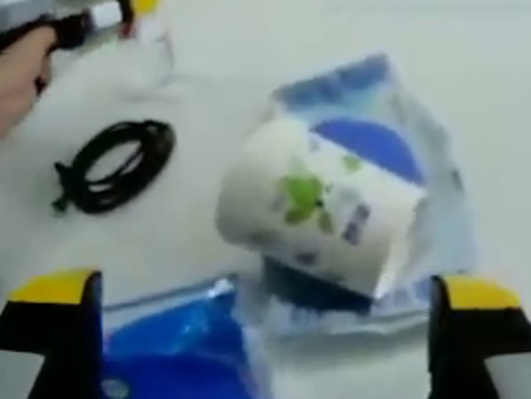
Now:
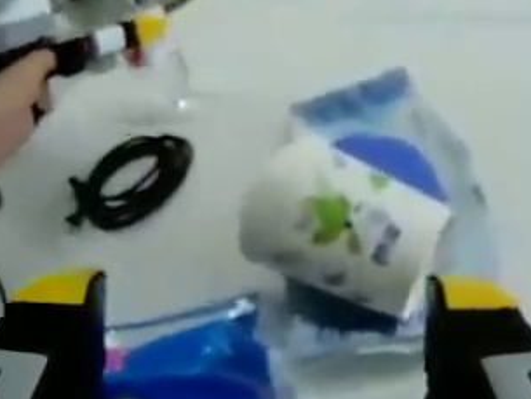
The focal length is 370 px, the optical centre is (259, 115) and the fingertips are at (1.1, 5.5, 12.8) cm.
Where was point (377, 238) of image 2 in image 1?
[348, 218]
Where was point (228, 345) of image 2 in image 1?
[207, 324]
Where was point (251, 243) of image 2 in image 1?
[228, 224]
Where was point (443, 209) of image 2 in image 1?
[417, 192]
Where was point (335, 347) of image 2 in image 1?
[311, 326]
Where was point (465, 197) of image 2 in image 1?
[443, 181]
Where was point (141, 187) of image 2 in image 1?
[125, 170]
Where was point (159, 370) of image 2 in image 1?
[141, 349]
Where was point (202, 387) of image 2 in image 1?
[183, 366]
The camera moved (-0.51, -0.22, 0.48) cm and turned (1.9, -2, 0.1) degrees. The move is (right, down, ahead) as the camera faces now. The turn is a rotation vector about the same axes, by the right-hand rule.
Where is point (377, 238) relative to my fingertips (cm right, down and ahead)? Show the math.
Match in image 1: (348, 218)
Lens distortion: too large to triangulate
Depth ≈ 13.0 cm
Right of the camera ≈ 4.5 cm
Down from the camera ≈ 4.7 cm
Offset = (right, down, depth) - fingertips = (4.5, 4.7, 13.0) - (1.1, 5.5, 12.8) = (3.4, -0.8, 0.2) cm
Between the fingers? maybe
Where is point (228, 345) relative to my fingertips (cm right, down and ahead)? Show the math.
Match in image 1: (207, 324)
Lens distortion: too large to triangulate
Depth ≈ 15.8 cm
Right of the camera ≈ -1.5 cm
Down from the camera ≈ 11.5 cm
Offset = (right, down, depth) - fingertips = (-1.5, 11.5, 15.8) - (1.1, 5.5, 12.8) = (-2.6, 6.0, 3.0) cm
Between the fingers? no
